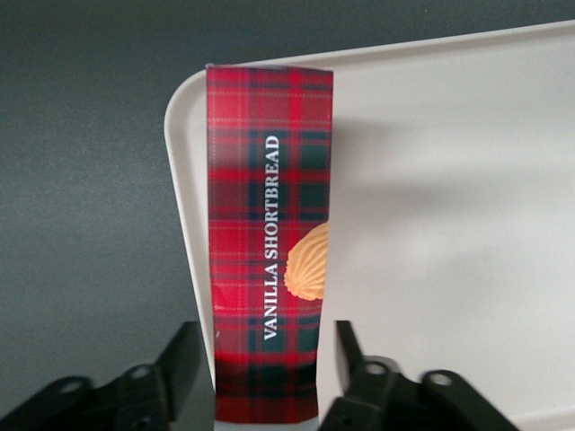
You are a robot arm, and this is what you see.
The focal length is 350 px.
Q: How much reach is still needed along the approach axis to get level with the tray at pixel [449, 225]?
A: 0.070 m
Q: Q: how far are the fingertips from the red cookie box at pixel [268, 252]?
A: 0.062 m
Q: If I wanted my jaws lined up with the tray at pixel [449, 225], how far would I slide sideways?
A: right: 0.117 m
Q: My hand camera: how far up or down to the tray at pixel [449, 225] from my aim?
A: up: 0.037 m
